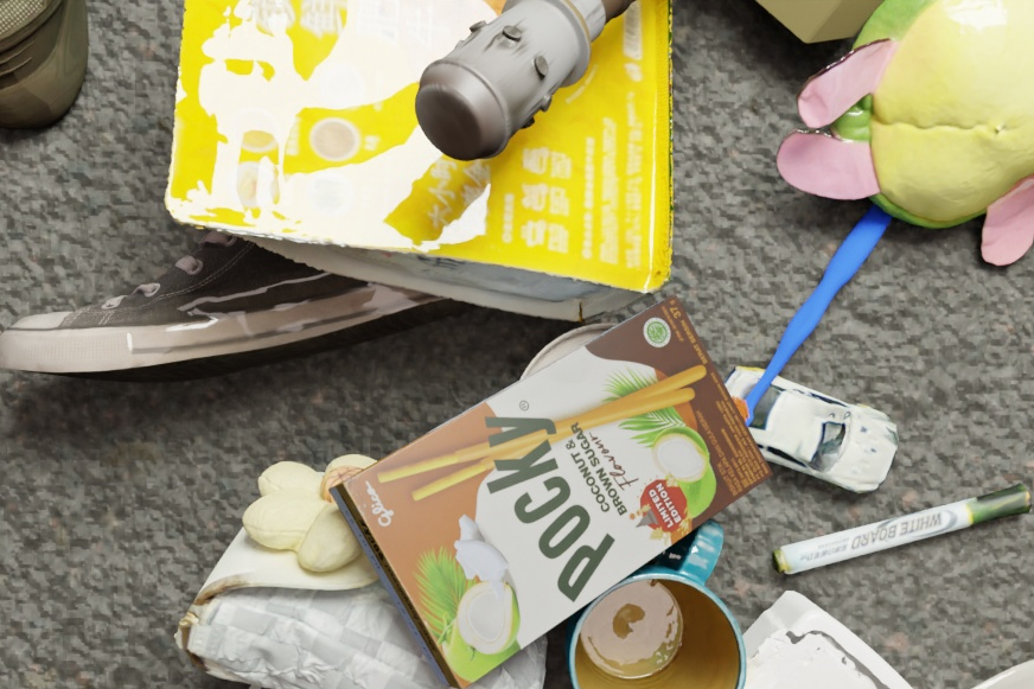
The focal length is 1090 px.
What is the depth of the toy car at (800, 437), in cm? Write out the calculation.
Endpoints: (725, 382), (897, 444)
Real span ≈ 10.0 cm
Span in the image = sqrt((897 - 725)^2 + (444 - 382)^2) = 183 px
Distance = focal length * real span / span in the image = 1090 * 10.0 / 183 = 59.6 cm
